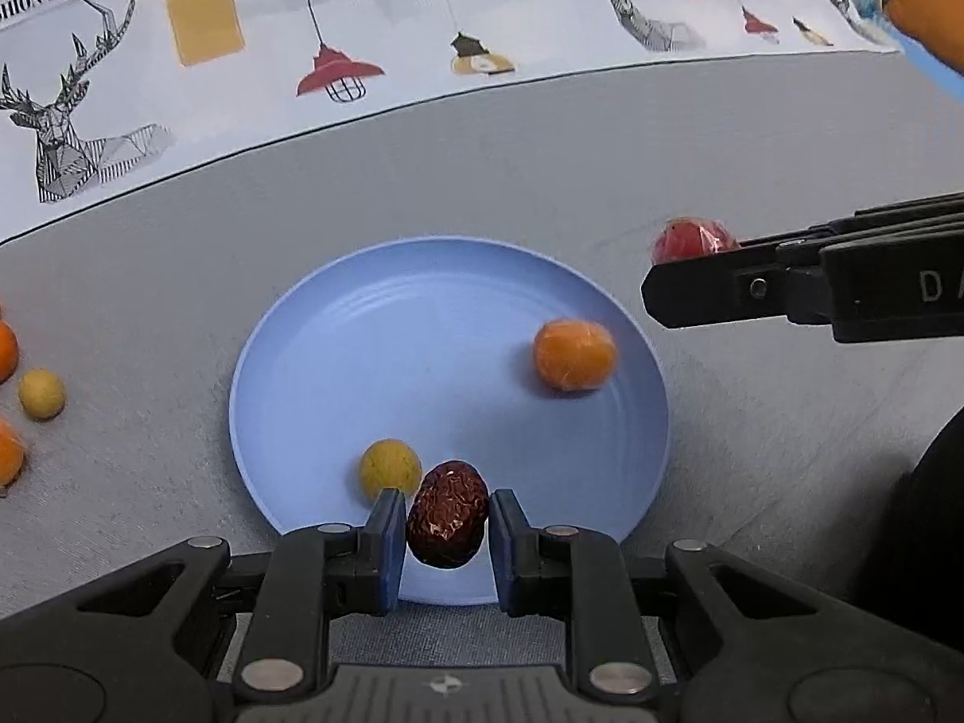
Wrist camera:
If the camera's axes are x right, y down, z forward, what are the coordinates of the wrinkly dried red date relative to the camera, in millimetres?

(-1, 38, 136)

